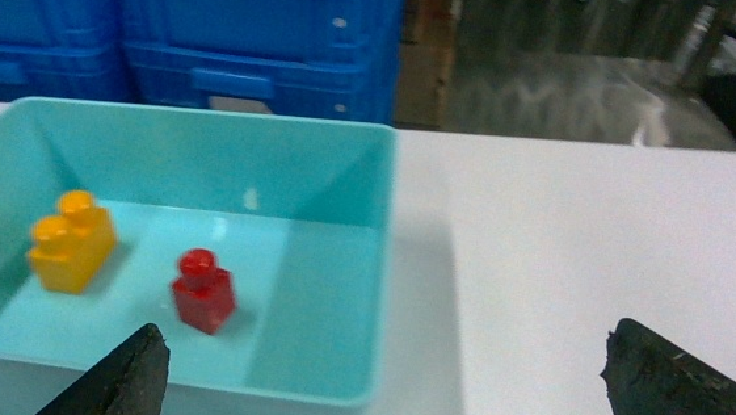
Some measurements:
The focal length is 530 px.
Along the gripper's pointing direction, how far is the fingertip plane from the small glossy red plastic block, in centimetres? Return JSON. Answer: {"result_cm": 19.9}
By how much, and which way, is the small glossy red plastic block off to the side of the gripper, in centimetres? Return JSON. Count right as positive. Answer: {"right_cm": -9.8}
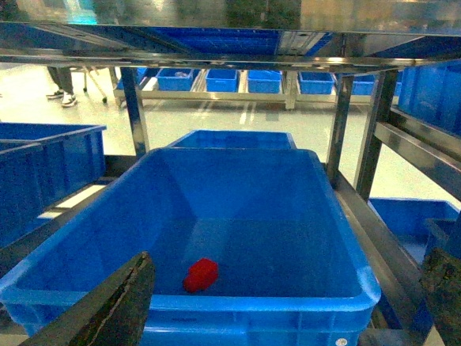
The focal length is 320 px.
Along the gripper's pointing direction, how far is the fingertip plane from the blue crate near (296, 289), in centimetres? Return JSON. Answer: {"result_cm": 29.3}
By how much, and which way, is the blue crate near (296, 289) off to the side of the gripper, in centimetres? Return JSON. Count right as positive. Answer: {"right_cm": 4.9}
